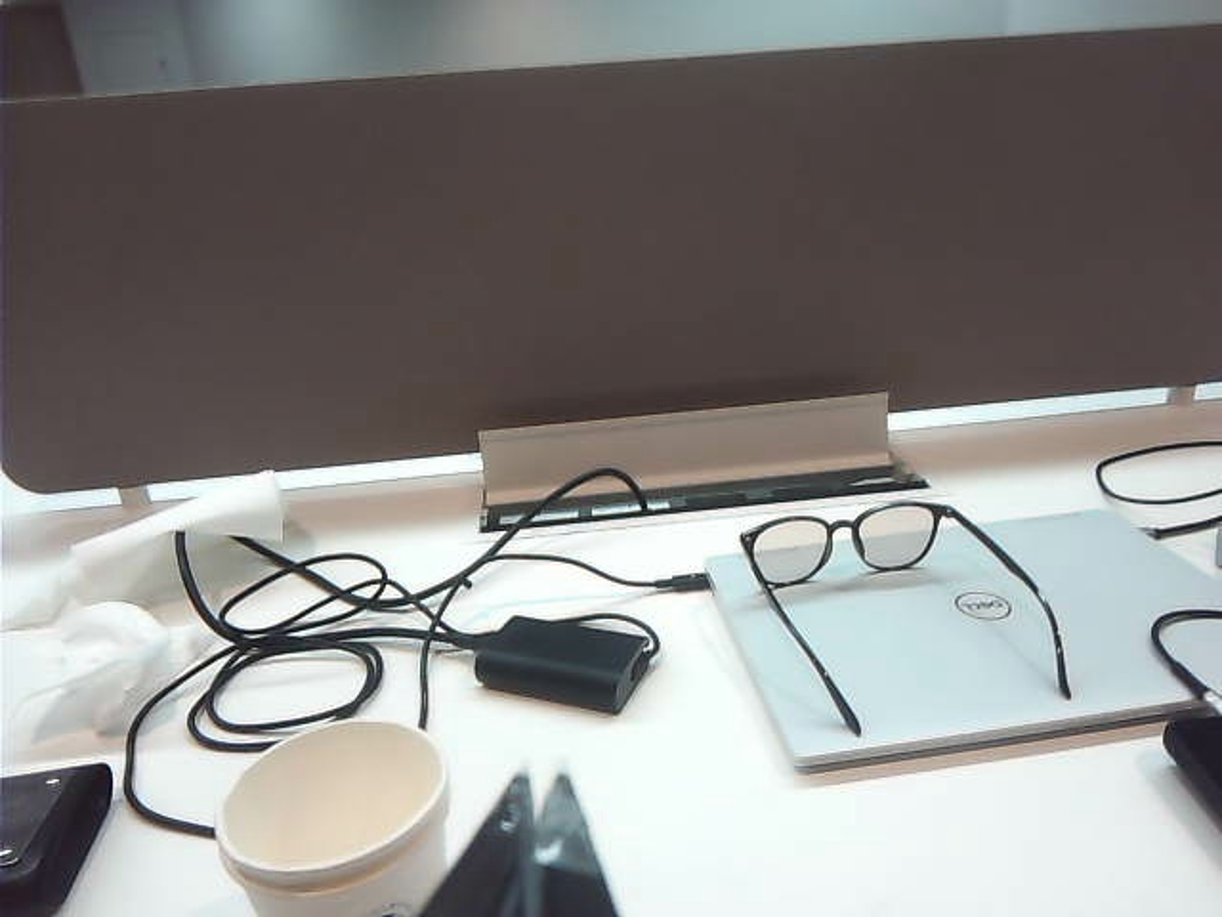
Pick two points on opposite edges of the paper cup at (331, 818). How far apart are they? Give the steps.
Physical size ≈ 7.3 cm
Edge pixels: (216, 818), (445, 818)
Apparent size = 445 − 216 = 229 px
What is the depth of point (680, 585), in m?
0.593
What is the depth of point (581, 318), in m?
0.772
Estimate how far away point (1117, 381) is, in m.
0.846
